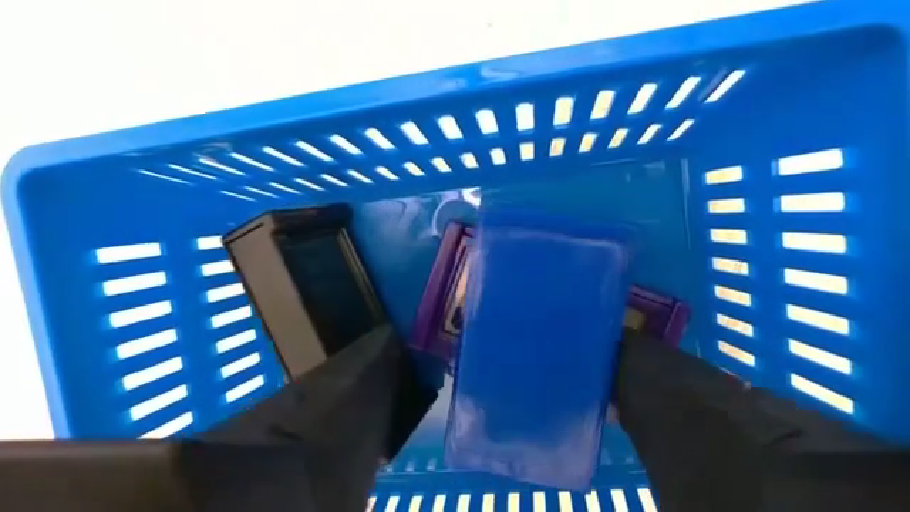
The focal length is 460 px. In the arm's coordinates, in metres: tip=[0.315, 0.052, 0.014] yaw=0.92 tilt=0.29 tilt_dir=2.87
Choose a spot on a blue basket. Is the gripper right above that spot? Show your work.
Blue basket: at (713, 132)
Going straight down, the gripper lands at: (501, 340)
Gap right in the picture ≈ 0.049 m
Gap up in the picture ≈ 0.049 m
Picture right, in the arm's axes = (cos(yaw), sin(yaw)) = (cos(0.92), sin(0.92)) = (0.606, 0.796)
Picture up, in the arm's axes = (-sin(yaw), cos(yaw)) = (-0.796, 0.606)
Move = gap right × picture right + gap up × picture up = 0.049 × (0.606, 0.796) + 0.049 × (-0.796, 0.606) = (-0.009, 0.069) m
Goal = tip + move = (0.315, 0.052) + (-0.009, 0.069) = (0.306, 0.121) m
Length of the move = √((-0.009)² + 0.069²) = 0.070 m
Lined up (within 0.02 m)? 0.070 ≥ 0.02, so no
